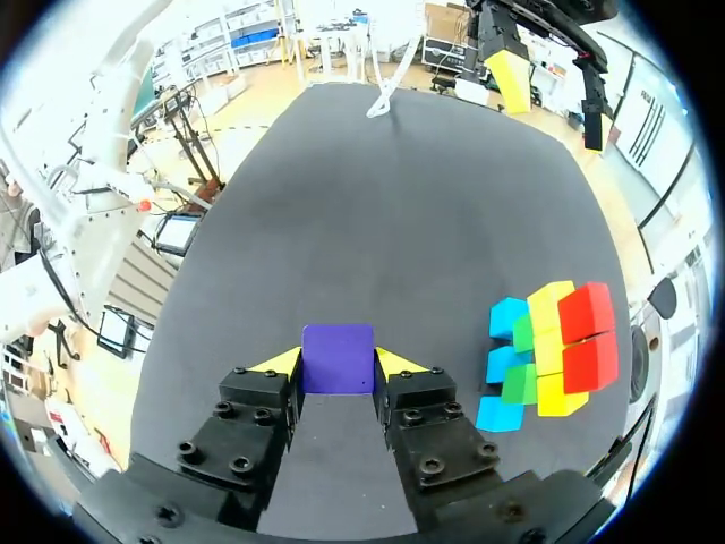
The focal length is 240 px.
farther of the blue cubes @ <506, 319> and the purple cube @ <338, 358>: blue cubes
camera range to the green cubes @ <520, 384> (millimeters): 121
depth reading for pixel <298, 178> (millimeters): 286
camera-to-pixel <219, 289> distance (millimeters): 219
larger camera distance pixel <349, 414> or pixel <259, 331>: pixel <259, 331>
pixel <322, 230> depth (millimeters): 247
farther from camera (pixel <412, 309> vs pixel <159, 195>): pixel <159, 195>
